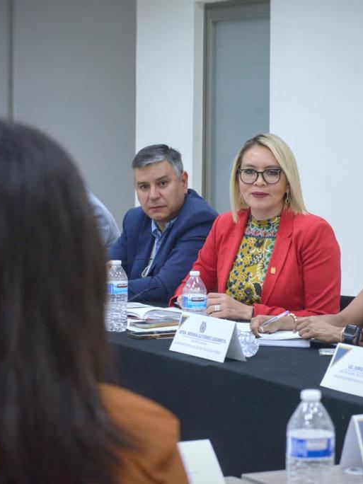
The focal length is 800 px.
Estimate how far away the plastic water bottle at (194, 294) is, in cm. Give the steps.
Edges: (194, 270), (193, 313)
Actual size ≈ 17.2 cm
Size in the image = √((194 − 193)² + (313 − 270)²) = 43 px
Distance = focal length × actual size ÷ size in the image = 800 × 17.2 ÷ 43 = 320.0 cm
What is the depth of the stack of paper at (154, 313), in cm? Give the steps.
Edges: (127, 313), (180, 321)
Actual size ≈ 21.0 cm
Size in the image = √((180 − 127)² + (321 − 313)²) = 54 px
Distance = focal length × actual size ÷ size in the image = 800 × 21.0 ÷ 54 = 311.1 cm
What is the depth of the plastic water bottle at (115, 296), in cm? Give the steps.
Edges: (118, 260), (116, 332)
Actual size ≈ 28.7 cm
Size in the image = √((118 − 116)² + (332 − 260)²) = 72 px
Distance = focal length × actual size ÷ size in the image = 800 × 28.7 ÷ 72 = 318.9 cm
